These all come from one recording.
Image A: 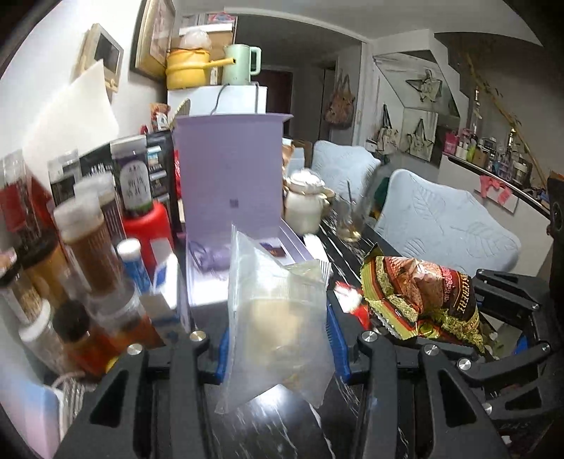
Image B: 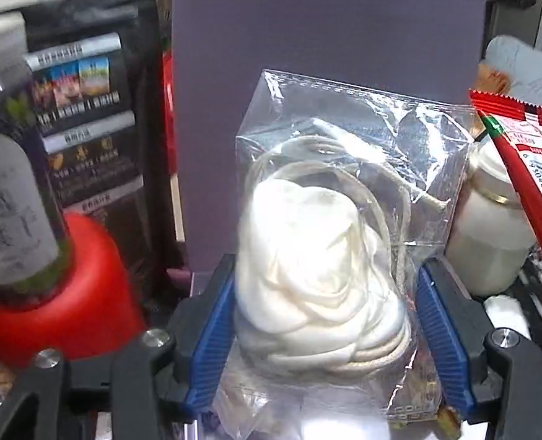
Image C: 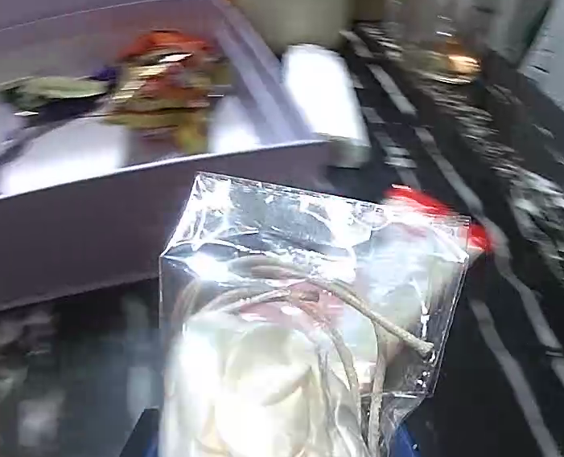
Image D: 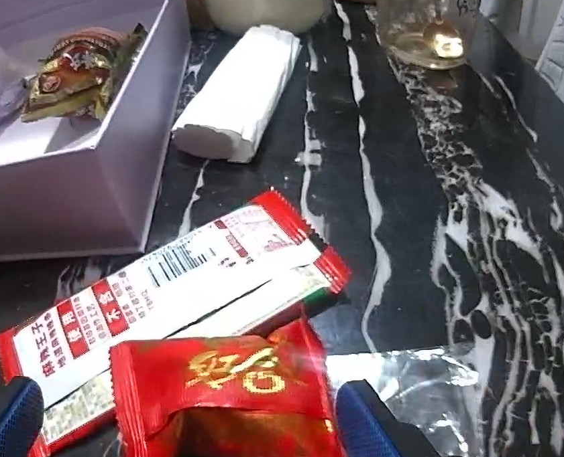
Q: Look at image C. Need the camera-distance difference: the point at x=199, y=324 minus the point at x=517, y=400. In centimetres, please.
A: -6.6 cm, approximately.
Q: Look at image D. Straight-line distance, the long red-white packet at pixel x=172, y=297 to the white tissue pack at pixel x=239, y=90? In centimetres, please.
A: 12.7 cm or so.
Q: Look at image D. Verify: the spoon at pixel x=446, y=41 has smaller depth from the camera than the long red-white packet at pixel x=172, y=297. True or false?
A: false
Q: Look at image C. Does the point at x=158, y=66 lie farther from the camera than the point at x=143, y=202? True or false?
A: true
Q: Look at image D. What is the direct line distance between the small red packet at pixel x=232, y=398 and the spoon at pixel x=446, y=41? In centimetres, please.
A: 27.3 cm or so.
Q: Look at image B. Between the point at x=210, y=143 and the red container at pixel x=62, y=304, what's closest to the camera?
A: Should be the red container at pixel x=62, y=304.
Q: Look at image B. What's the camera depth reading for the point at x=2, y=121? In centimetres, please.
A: Maybe 10.9 cm.
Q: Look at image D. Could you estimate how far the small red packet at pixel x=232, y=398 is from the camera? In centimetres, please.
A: Depth: 9.6 cm.
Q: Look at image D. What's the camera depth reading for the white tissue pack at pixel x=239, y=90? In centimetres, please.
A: 21.8 cm from the camera.
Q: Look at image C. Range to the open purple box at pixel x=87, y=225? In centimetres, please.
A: Depth: 18.2 cm.
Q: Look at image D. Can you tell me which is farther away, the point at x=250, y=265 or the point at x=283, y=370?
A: The point at x=250, y=265 is more distant.
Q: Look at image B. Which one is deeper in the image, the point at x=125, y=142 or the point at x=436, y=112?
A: The point at x=125, y=142 is deeper.
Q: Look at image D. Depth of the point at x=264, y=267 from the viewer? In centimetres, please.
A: 15.3 cm.
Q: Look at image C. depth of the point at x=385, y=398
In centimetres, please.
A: Estimated at 10.5 cm.
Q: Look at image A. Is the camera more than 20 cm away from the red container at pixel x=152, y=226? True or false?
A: true
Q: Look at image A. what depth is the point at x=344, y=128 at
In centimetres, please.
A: Around 212.0 cm.
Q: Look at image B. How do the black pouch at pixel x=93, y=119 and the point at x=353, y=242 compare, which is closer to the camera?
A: The point at x=353, y=242 is closer to the camera.
